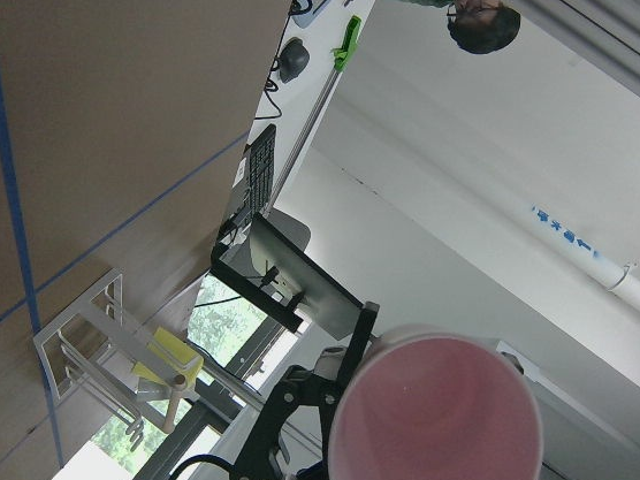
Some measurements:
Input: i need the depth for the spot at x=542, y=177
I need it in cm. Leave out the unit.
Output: 274.2
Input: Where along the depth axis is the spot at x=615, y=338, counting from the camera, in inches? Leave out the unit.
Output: 95.3
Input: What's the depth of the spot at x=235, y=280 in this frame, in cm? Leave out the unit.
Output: 127.8
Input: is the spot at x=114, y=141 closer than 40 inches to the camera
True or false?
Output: true
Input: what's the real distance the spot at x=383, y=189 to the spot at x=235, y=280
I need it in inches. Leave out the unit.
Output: 52.6
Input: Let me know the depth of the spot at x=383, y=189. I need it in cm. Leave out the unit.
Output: 247.4
